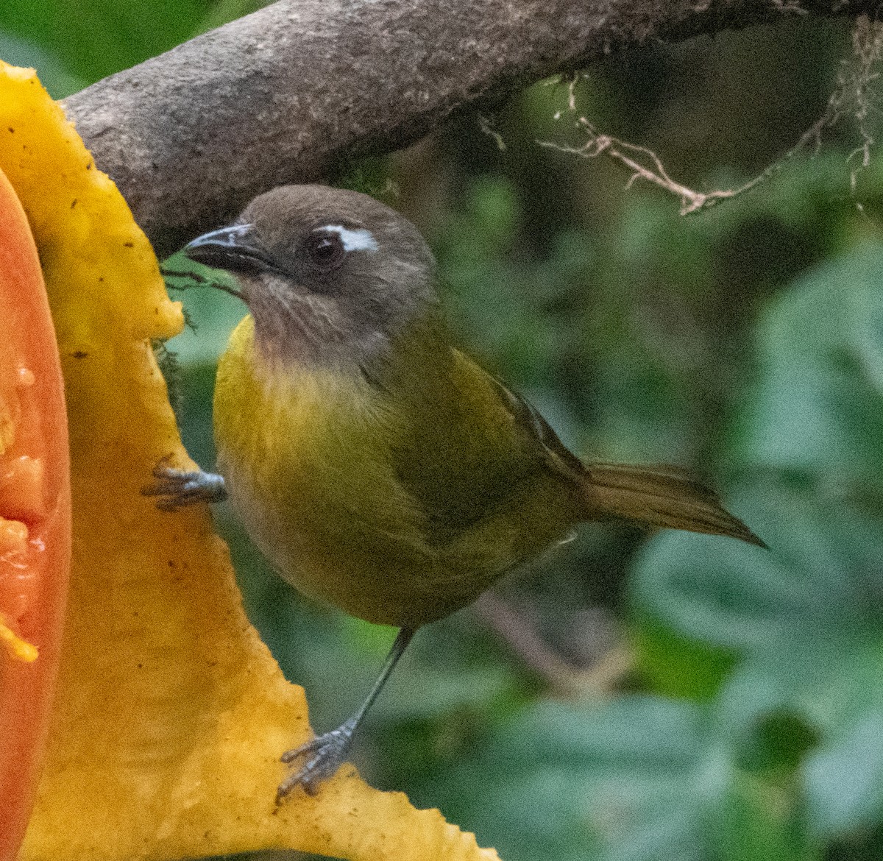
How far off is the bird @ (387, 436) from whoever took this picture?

About 403 mm.

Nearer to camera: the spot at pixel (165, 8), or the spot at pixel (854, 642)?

The spot at pixel (165, 8).

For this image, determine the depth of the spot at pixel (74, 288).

About 293 mm.

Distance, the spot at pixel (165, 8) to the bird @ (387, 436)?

About 97 mm.

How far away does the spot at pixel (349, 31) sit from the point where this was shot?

About 336 mm.

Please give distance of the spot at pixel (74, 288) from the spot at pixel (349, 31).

About 74 mm.

